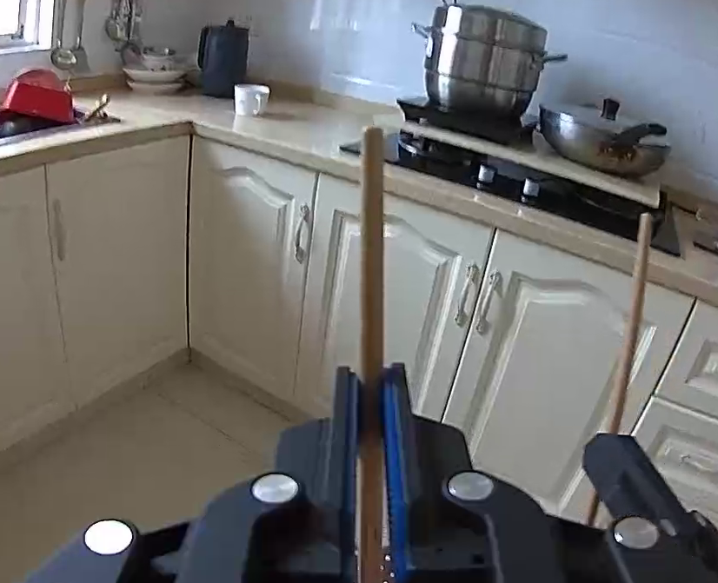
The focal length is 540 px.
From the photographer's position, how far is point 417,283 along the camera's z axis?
3.724ft

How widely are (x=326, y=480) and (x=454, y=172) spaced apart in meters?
1.122

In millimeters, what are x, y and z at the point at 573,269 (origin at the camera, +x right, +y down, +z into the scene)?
(400, -36, 948)

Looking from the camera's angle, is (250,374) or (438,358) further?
(250,374)

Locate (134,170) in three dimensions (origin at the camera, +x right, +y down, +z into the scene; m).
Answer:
(-0.543, -0.283, 1.190)

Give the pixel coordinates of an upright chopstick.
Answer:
(369, 274)

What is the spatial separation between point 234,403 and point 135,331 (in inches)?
14.17

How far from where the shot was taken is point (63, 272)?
1109mm

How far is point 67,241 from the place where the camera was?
108.7cm

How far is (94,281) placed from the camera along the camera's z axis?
120.2 centimetres

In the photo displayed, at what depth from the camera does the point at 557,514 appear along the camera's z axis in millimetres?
1165

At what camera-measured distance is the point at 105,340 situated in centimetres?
130.9

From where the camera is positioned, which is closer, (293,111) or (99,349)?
(99,349)

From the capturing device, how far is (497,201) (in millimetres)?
1015

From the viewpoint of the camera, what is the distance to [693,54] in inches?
44.07

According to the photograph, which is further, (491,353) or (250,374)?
(250,374)

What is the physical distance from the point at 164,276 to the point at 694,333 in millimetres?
1298

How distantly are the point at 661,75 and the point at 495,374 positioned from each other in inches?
36.07
